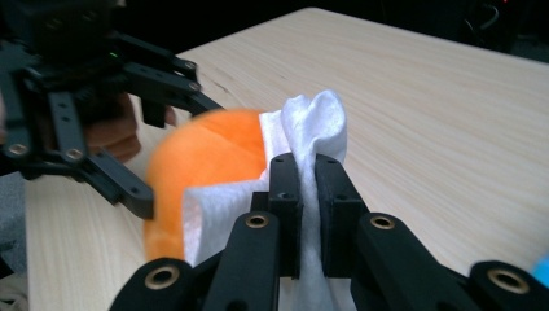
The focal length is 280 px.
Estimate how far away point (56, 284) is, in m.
0.216
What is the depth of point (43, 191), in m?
0.296
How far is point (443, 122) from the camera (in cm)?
30.6
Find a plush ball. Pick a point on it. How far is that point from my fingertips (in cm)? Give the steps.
Where the fingertips would meet: at (296, 171), depth: about 11.2 cm
Plush ball: at (210, 153), depth: about 12.3 cm
Ahead = object depth - fingertip depth = 12.3 - 11.2 = 1.1 cm
Right of the fingertips: about -3.7 cm
Down from the fingertips: about -0.7 cm
Distance = sqrt(ahead^2 + right^2 + down^2) = sqrt(1.1^2 + (-3.7)^2 + (-0.7)^2) = 3.9 cm
